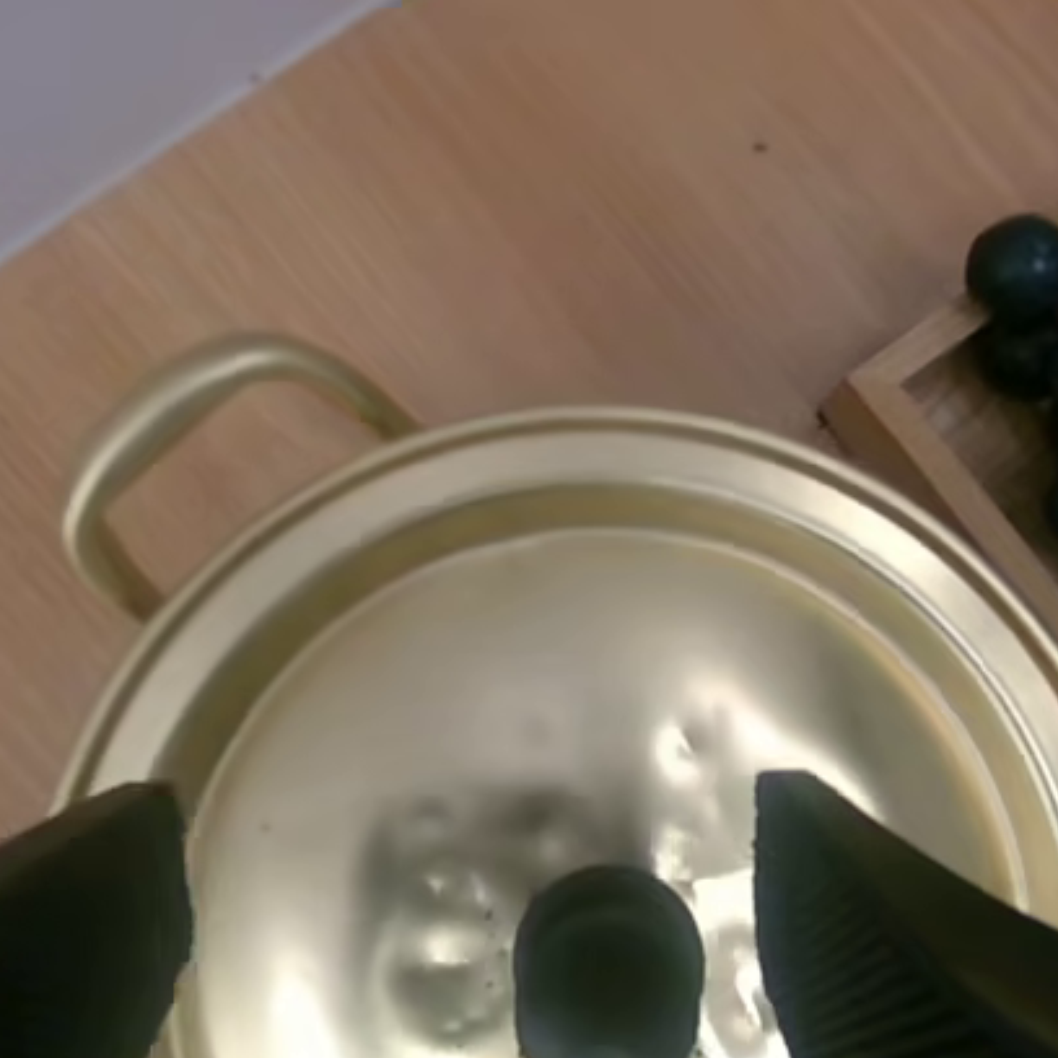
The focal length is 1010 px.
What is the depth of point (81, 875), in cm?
9.7
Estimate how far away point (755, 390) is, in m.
0.24
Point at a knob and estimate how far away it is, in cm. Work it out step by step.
Location: (608, 981)
Edges: (512, 985), (704, 985)
Size in pixels = 704 - 512 = 192 px
Real size: about 2.4 cm
Depth = focal length * real size / size in pixels = 1010 * 2.4 / 192 = 12.6 cm
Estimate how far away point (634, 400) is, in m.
0.24
